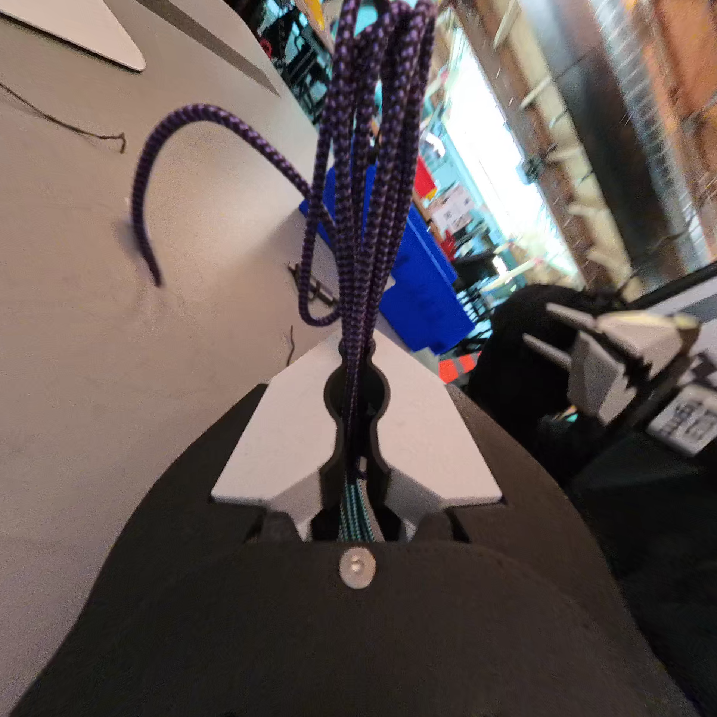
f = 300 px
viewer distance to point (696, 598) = 8.6 inches
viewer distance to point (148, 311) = 6.1 inches
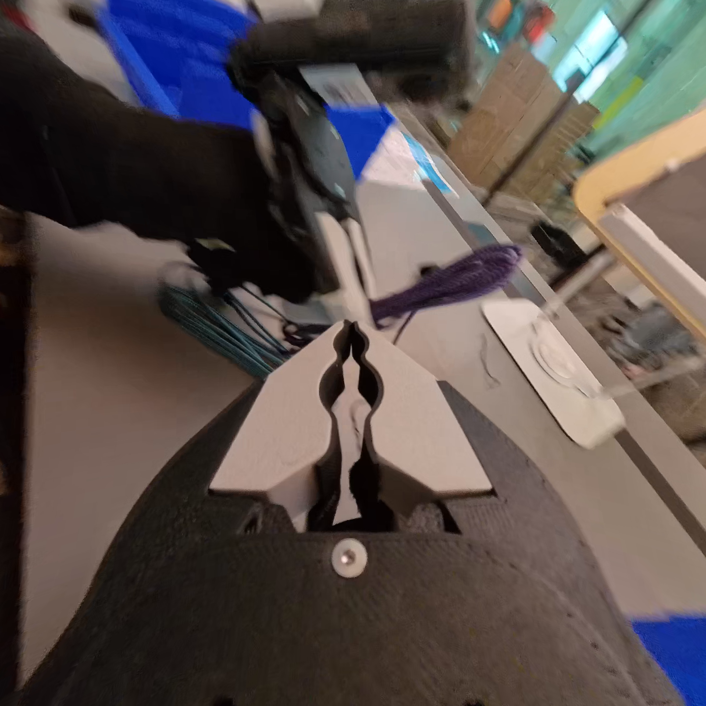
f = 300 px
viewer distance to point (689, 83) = 137.0 inches
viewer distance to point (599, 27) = 150.6 inches
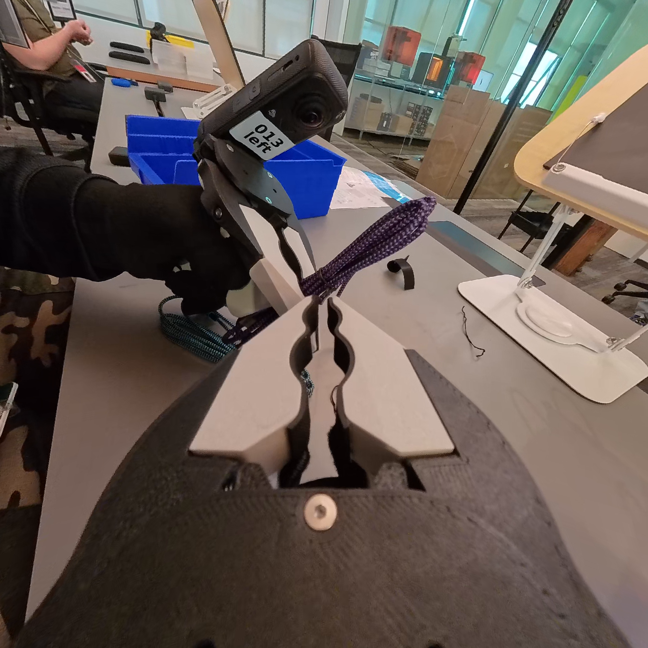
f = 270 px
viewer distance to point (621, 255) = 114.6 inches
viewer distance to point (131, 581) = 1.6 inches
